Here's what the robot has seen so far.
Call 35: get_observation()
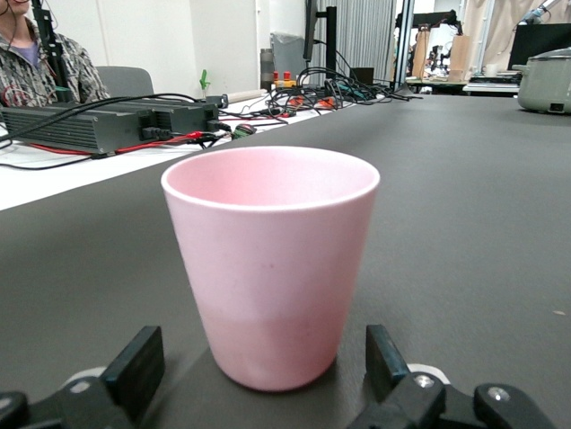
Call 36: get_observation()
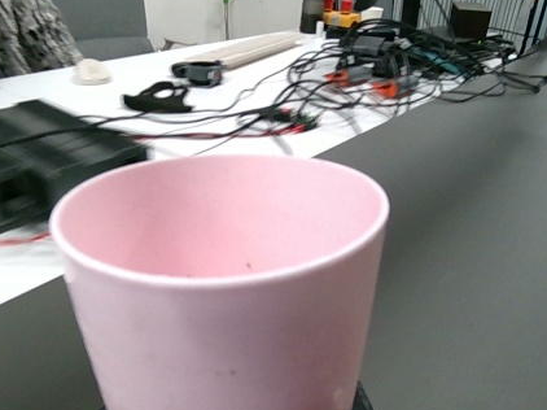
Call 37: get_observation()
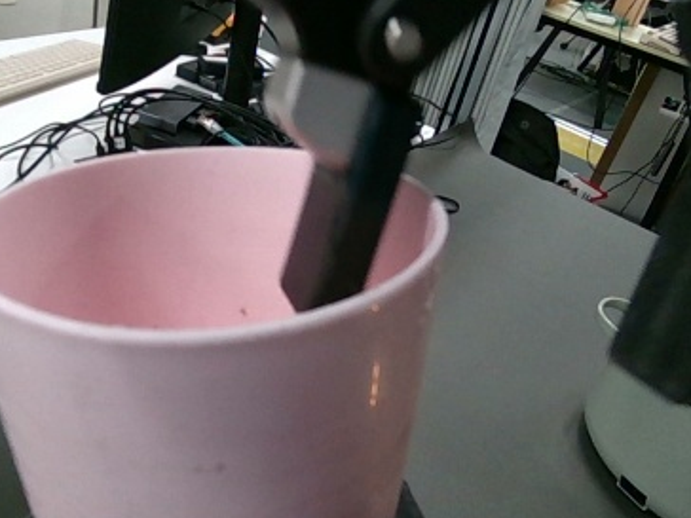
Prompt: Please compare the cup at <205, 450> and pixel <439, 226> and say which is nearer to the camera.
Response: cup at <205, 450>

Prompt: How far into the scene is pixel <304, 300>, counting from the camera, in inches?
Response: 5

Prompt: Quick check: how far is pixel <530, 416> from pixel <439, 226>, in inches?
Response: 29

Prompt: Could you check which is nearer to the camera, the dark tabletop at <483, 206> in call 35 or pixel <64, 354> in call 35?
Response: pixel <64, 354> in call 35

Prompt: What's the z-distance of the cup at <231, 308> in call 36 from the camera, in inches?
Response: 3

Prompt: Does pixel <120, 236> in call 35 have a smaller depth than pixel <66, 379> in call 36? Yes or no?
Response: yes

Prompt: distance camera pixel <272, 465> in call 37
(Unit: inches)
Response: 3

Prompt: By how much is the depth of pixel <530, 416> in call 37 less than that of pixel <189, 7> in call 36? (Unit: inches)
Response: 71

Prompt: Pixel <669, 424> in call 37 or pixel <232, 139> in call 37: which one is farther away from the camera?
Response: pixel <232, 139> in call 37

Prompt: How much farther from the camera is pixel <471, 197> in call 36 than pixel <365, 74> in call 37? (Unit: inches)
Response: 19

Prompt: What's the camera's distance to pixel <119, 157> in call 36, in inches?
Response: 21

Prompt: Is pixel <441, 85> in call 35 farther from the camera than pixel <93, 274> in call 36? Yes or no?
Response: yes

